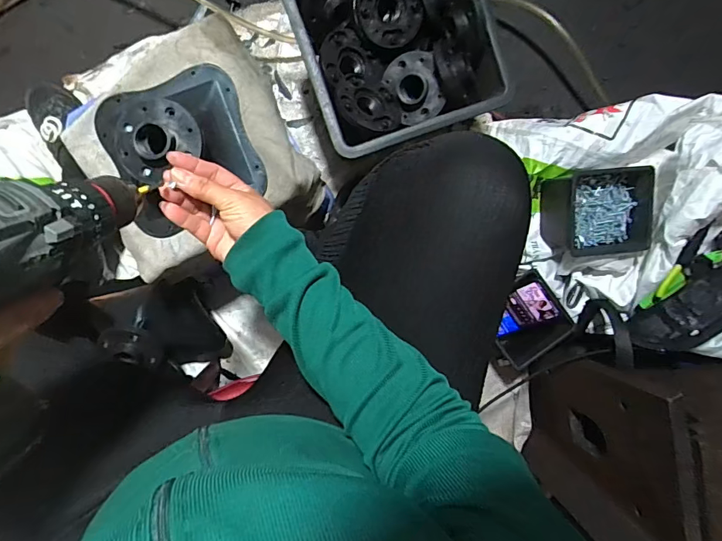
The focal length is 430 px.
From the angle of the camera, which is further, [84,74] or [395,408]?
[84,74]

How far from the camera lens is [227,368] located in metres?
0.852

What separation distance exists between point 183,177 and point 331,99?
26.0cm

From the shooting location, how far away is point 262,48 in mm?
793

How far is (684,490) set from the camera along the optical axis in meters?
0.580

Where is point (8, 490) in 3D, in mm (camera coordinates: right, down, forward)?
(-333, 208, 410)

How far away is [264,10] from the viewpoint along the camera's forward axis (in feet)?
2.560

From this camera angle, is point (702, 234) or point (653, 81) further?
point (653, 81)

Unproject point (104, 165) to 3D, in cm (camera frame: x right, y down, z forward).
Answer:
(-33.0, -13.5, 55.7)

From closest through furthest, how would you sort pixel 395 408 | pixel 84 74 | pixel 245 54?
1. pixel 395 408
2. pixel 245 54
3. pixel 84 74

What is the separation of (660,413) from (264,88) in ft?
2.191

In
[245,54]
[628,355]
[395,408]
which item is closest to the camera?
[395,408]

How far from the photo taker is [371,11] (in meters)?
0.589

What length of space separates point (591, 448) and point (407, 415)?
55.5 cm

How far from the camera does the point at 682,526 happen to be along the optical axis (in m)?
0.605

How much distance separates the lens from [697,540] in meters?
0.601

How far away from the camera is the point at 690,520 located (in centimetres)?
59.2

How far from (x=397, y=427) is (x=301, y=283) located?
143mm

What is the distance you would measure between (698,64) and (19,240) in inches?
37.85

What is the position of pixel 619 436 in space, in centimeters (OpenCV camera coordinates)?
(39.4, 25.3, 66.2)

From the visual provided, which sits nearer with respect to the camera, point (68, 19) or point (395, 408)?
point (395, 408)

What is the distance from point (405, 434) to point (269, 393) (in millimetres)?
173

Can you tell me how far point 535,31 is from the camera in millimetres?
784
